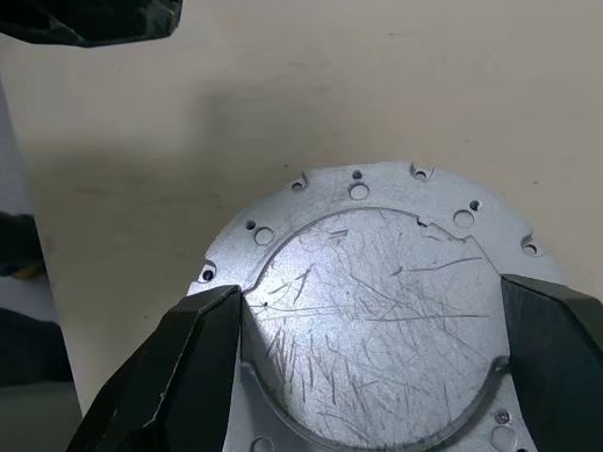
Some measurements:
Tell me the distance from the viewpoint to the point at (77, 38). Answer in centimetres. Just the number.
9.7
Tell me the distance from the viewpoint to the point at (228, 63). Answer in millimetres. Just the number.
184
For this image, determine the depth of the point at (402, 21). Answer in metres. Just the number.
0.179
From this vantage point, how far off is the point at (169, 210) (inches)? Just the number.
6.4
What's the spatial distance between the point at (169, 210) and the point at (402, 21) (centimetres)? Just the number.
11.5
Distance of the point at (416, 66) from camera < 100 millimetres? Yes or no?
No.
